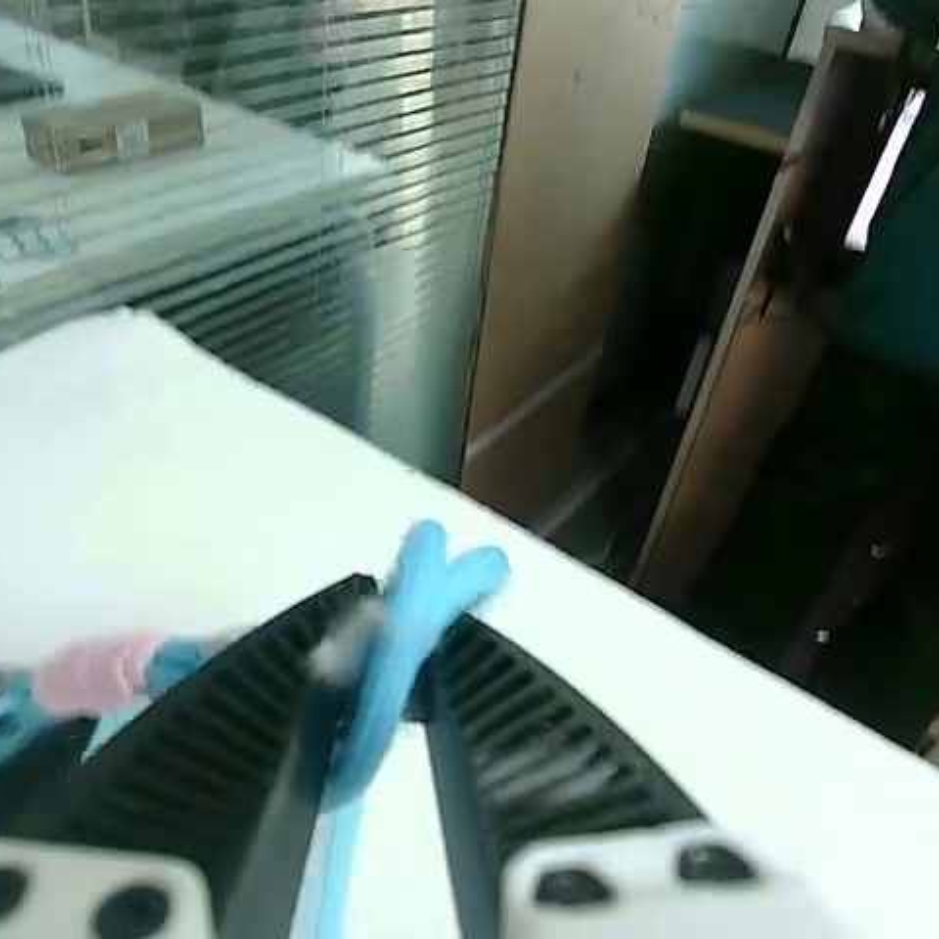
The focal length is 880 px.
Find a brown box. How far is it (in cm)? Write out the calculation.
Location: (73, 137)
Edges: (108, 98), (119, 161)
Size in pixels = √((119 − 108)² + (161 − 98)²) = 64 px
True size ≈ 5.0 cm
Depth = focal length × true size / size in pixels = 880 × 5.0 / 64 = 68.8 cm
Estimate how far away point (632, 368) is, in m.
1.880
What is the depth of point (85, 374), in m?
0.727
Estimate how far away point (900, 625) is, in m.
1.158
